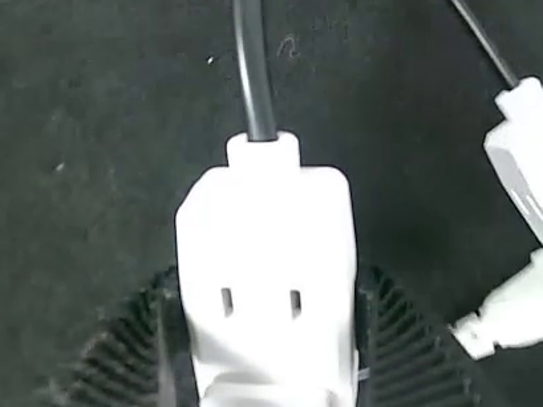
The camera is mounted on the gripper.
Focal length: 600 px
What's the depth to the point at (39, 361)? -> approximately 16.8 cm
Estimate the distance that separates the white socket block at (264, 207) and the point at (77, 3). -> approximately 7.5 cm
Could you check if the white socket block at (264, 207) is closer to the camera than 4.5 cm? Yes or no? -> no
